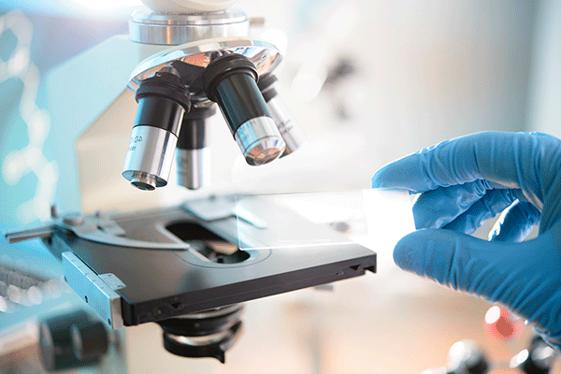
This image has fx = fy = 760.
Could you tell me the width of the glass microscope slide at (x=323, y=219)? Tell me briefly. Answer: Approximately 22 mm.
In this picture, how far from the camera is the glass microscope slide at (x=323, y=219)? Answer in a sentence. Answer: Its depth is about 327 mm.
From the image, estimate how long the glass microscope slide at (x=323, y=219) really is. Answer in a sentence. Answer: I'd put the glass microscope slide at (x=323, y=219) at 74 mm.
From end to end, how long is the microscope stage at (x=196, y=259)? Answer in a sentence. Answer: That's around 130 mm.
What is the depth value of the microscope stage at (x=196, y=259)? Answer in a sentence. Answer: I'd estimate 313 mm.
